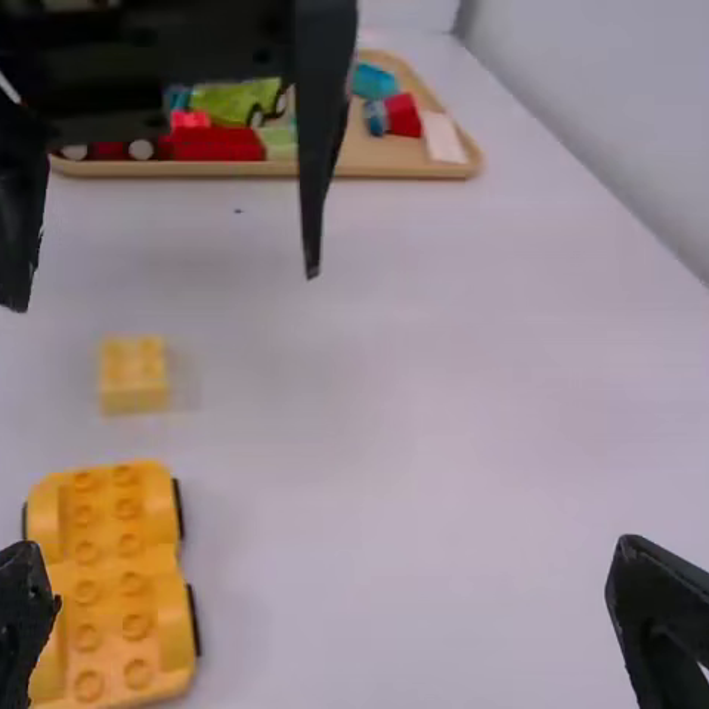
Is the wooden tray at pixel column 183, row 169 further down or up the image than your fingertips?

up

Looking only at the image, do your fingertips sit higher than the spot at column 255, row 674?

yes

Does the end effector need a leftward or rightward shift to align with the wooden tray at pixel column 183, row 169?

left

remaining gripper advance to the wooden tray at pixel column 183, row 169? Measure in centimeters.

39.1

